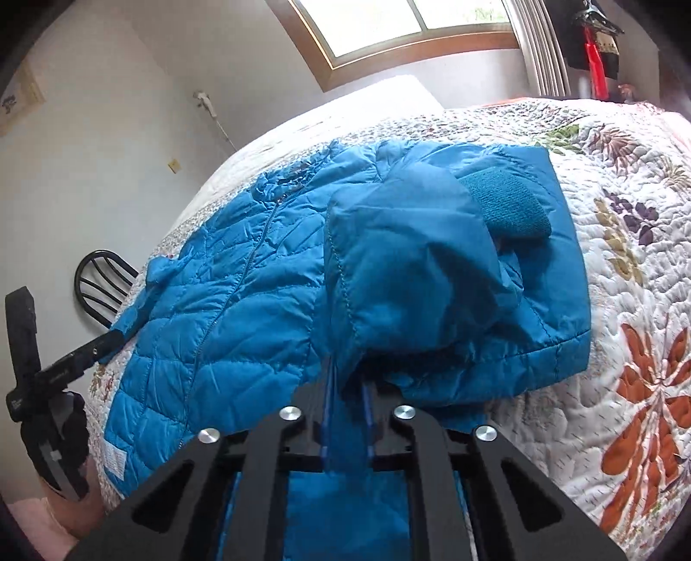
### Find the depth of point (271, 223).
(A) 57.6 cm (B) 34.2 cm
(B) 34.2 cm

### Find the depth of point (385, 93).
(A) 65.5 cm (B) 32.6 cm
(A) 65.5 cm

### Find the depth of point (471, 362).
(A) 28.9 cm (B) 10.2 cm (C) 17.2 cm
(B) 10.2 cm

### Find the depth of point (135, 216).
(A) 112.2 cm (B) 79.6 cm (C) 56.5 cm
(A) 112.2 cm

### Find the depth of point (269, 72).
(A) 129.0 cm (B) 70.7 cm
(A) 129.0 cm

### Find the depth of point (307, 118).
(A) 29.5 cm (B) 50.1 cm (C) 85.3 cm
(C) 85.3 cm

